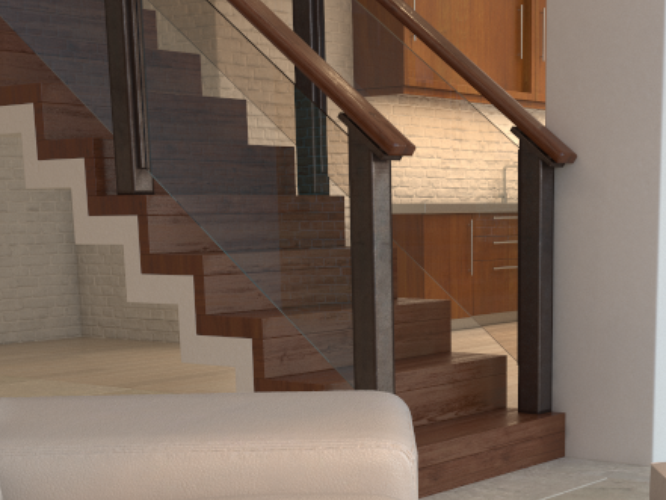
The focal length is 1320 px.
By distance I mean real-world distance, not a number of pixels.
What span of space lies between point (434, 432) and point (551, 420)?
534mm

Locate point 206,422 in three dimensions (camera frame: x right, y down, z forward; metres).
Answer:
(-0.22, 0.30, 2.31)

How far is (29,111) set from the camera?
4.86 m

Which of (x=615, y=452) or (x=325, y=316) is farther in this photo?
(x=615, y=452)

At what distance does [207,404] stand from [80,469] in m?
0.33

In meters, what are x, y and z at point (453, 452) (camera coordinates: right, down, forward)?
(0.38, 0.63, 4.10)

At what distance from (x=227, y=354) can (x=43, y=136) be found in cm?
110

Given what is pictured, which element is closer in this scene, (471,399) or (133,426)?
(133,426)

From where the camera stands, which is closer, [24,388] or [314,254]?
[314,254]

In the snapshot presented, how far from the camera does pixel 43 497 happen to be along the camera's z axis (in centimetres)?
218

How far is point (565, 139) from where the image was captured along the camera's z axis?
4598mm

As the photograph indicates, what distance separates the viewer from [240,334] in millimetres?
4240

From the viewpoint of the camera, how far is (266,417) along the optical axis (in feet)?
7.66

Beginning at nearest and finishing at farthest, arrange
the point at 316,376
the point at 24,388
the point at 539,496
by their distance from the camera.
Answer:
the point at 539,496 < the point at 316,376 < the point at 24,388

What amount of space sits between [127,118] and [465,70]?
116 centimetres

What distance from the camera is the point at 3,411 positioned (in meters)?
2.41

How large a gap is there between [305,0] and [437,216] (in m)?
0.97

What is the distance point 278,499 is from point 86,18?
9.98 feet

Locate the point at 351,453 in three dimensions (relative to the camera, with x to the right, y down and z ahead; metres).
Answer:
(0.03, 0.33, 2.18)

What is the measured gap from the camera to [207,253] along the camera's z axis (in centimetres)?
457

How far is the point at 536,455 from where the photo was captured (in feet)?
14.7

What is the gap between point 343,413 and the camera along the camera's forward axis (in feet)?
7.72

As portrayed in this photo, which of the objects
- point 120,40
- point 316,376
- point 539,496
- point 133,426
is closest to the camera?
point 133,426
